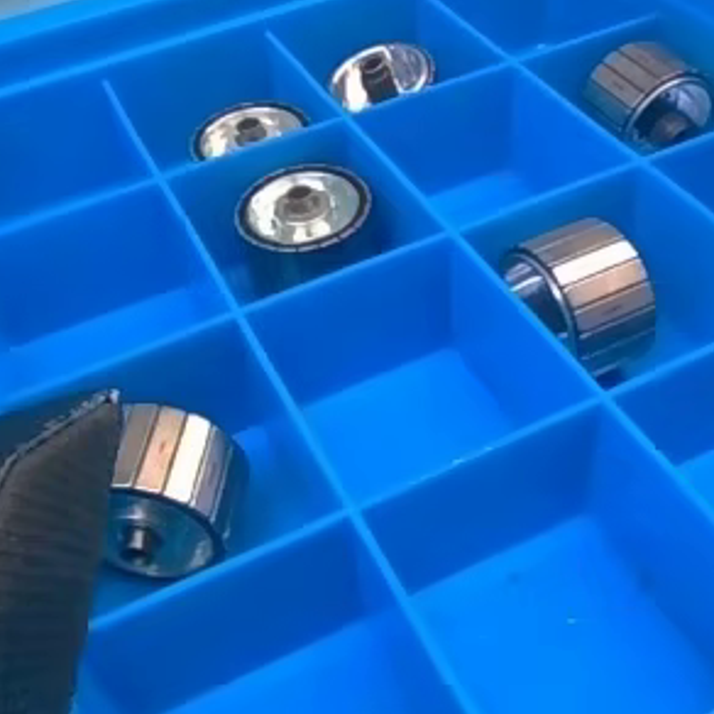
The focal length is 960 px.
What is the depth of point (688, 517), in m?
0.162
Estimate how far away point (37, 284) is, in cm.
23.6
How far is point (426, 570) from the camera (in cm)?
18.3
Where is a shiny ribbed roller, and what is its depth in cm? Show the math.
Pixel: (583, 282)
Edges: (539, 235), (650, 349)
Size in pixels = √((650 − 539)² + (349 − 235)²) = 159 px
Actual size ≈ 3.5 cm
Distance from the camera = focal length × actual size ÷ size in pixels = 960 × 3.5 ÷ 159 = 21.1 cm
